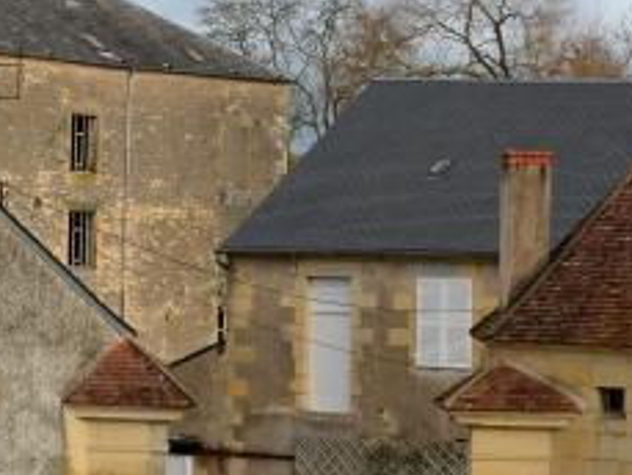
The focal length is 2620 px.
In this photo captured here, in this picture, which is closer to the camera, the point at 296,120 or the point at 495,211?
the point at 495,211

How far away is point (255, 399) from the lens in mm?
34658

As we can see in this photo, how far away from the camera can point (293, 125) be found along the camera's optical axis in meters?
72.1

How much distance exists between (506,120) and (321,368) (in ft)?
15.7

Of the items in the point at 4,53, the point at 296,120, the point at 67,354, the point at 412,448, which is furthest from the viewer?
the point at 296,120

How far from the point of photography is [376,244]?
111 feet

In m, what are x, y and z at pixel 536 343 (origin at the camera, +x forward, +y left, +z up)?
(25.47, -2.14, -1.03)

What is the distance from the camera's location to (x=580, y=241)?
2617cm

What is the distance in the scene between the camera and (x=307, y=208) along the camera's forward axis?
3505 centimetres

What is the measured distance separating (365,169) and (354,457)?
14.2ft

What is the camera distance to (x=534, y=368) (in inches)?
1007

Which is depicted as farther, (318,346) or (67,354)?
(318,346)

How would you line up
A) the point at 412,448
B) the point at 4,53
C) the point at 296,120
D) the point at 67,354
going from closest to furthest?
the point at 67,354, the point at 412,448, the point at 4,53, the point at 296,120

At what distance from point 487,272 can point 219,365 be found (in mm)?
4289

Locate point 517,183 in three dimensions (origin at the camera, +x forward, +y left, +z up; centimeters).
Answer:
(2715, -208, 56)

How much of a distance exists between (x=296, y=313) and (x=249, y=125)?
22.9 m

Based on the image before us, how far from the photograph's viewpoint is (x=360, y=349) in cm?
3359

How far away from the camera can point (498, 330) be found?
84.4 ft

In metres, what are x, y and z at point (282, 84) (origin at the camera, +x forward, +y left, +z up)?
(57.68, 0.73, 3.37)

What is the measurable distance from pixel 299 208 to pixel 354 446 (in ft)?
11.6

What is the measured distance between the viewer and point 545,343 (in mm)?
25405

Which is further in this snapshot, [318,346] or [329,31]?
[329,31]
